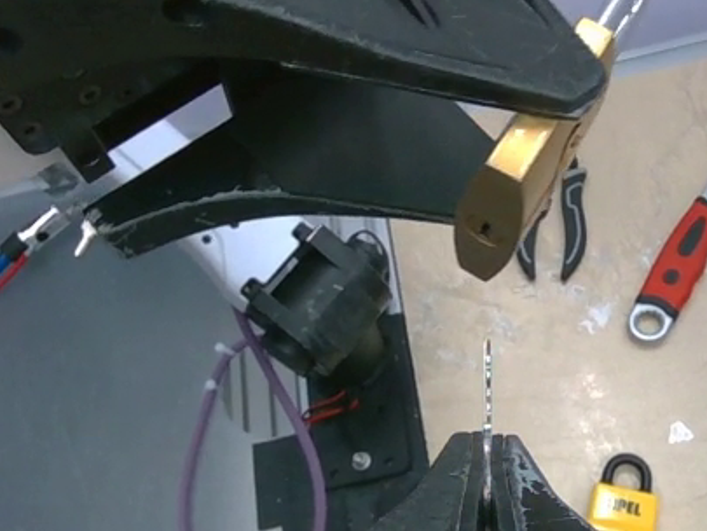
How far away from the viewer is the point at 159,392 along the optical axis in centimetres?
63.3

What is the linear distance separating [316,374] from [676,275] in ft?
0.911

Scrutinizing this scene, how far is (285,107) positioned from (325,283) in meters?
0.258

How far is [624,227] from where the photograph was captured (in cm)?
59.5

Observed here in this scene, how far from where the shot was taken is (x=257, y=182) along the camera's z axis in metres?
0.216

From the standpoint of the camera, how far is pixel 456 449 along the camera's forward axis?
0.409 feet

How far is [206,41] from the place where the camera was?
0.509 feet

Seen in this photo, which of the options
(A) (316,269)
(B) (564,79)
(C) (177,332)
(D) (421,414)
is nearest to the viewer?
(B) (564,79)

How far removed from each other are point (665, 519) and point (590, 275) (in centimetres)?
19.8

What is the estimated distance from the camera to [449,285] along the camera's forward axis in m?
0.616

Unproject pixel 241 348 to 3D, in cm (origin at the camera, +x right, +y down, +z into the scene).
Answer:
(-8.6, 6.7, 62.7)

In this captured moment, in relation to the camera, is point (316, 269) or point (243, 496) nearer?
point (316, 269)

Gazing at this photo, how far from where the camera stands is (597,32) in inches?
6.43

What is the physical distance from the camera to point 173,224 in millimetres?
224

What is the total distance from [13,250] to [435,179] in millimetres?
609

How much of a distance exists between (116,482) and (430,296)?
0.911ft

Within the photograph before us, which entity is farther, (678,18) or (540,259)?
(678,18)

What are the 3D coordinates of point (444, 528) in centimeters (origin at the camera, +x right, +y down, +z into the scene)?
(1.1, 3.2, 9.0)

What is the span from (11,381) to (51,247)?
0.130 m

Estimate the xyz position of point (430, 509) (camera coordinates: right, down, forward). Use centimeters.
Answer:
(1.0, 3.2, 9.7)

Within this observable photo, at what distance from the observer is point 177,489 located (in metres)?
0.585

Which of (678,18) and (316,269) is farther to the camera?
(678,18)

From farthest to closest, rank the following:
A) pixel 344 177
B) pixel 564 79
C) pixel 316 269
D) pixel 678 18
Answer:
pixel 678 18, pixel 316 269, pixel 344 177, pixel 564 79
